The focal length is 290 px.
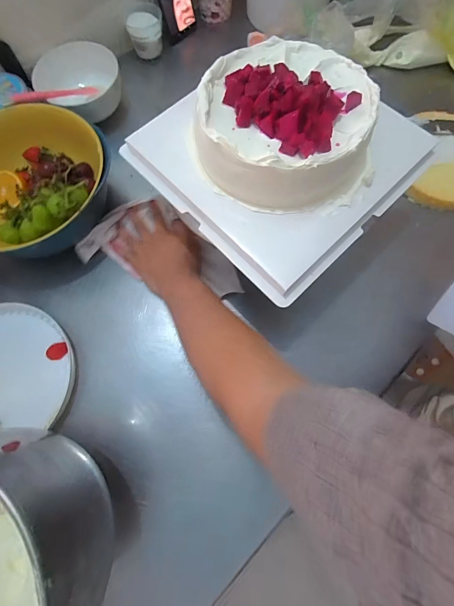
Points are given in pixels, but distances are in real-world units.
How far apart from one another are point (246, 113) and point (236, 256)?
14.4cm

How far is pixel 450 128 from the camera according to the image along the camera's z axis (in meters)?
0.50

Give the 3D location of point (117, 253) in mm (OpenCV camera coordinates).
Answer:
(-176, -82, 450)

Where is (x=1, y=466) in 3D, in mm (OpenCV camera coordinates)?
(-202, 144, 264)

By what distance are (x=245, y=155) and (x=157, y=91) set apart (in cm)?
46.8

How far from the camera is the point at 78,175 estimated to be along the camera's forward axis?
44.9 centimetres

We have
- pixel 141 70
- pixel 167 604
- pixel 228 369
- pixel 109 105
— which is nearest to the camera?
pixel 228 369

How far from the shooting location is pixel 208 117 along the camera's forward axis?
27.9cm

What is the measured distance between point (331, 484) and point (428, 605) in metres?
0.06

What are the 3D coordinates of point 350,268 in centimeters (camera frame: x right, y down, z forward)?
(18.9, -5.7, 45.1)

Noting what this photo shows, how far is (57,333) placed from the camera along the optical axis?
423 millimetres

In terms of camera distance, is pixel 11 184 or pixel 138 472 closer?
pixel 138 472

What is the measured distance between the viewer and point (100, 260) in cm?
45.6

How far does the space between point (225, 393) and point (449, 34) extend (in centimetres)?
76.2

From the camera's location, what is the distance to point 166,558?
1.199 feet

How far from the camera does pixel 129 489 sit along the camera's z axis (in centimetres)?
37.9

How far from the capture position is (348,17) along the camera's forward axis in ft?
1.74

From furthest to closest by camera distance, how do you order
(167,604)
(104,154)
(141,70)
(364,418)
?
1. (141,70)
2. (104,154)
3. (167,604)
4. (364,418)

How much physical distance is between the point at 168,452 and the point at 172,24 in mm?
789

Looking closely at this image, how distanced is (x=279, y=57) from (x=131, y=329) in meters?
0.41

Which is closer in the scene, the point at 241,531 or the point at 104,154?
the point at 241,531

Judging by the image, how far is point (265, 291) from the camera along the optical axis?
1.021 feet
